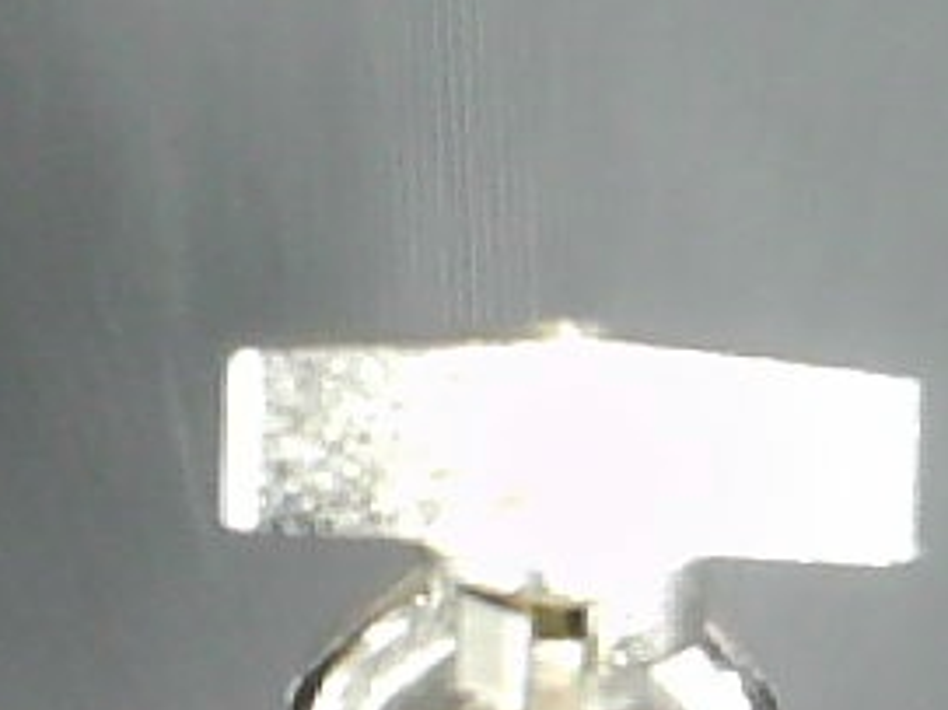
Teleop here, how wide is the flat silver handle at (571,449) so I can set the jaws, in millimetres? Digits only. 18
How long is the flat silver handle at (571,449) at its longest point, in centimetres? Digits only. 4.9
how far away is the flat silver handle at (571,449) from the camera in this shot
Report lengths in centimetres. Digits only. 11.5
